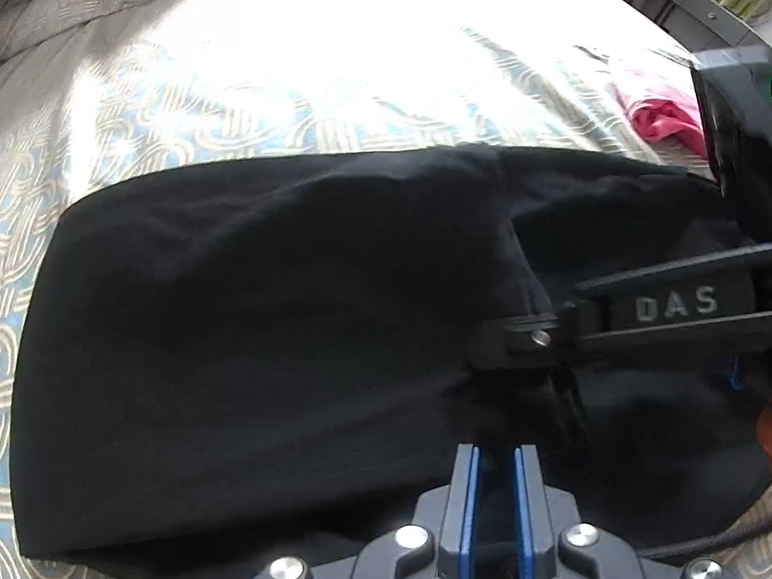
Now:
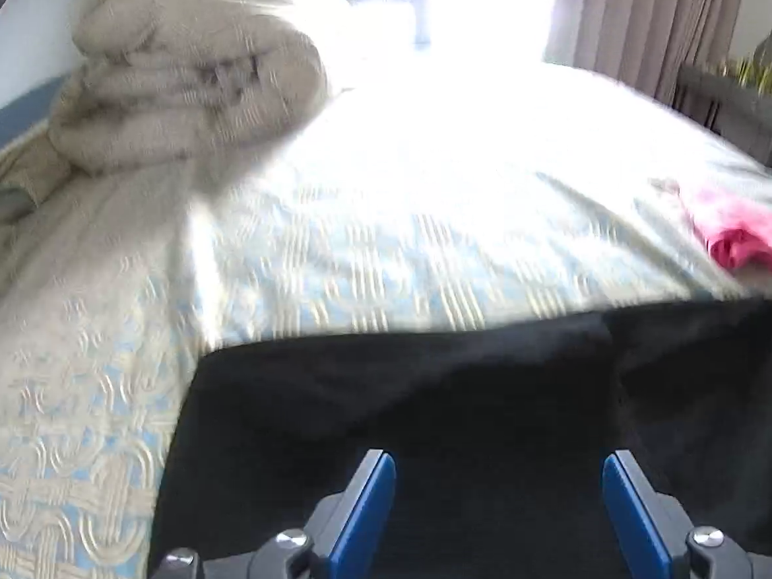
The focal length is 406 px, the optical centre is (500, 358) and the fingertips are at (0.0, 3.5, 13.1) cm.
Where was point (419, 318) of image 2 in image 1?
[288, 149]
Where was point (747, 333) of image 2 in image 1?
[660, 202]
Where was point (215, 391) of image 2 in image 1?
[70, 247]
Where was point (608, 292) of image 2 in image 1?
[505, 133]
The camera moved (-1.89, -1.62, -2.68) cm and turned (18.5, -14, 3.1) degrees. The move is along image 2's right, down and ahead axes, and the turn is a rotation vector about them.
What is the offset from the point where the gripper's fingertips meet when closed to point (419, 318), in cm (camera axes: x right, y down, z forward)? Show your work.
Match in image 1: (288, 149)
Lens distortion: too large to triangulate
Depth by eye ≈ 26.3 cm
Right of the camera ≈ -5.4 cm
Down from the camera ≈ -2.7 cm
Offset = (right, down, depth) - fingertips = (-5.4, -2.7, 26.3) - (0.0, 3.5, 13.1) = (-5.4, -6.2, 13.2) cm
Would closing now pinch that exact spot? no
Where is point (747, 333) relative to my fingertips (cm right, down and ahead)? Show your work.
Match in image 1: (660, 202)
Lens distortion: too large to triangulate
Depth by eye ≈ 26.1 cm
Right of the camera ≈ 18.4 cm
Down from the camera ≈ -1.9 cm
Offset = (right, down, depth) - fingertips = (18.4, -1.9, 26.1) - (0.0, 3.5, 13.1) = (18.4, -5.4, 13.0) cm
Would closing now pinch that exact spot? no
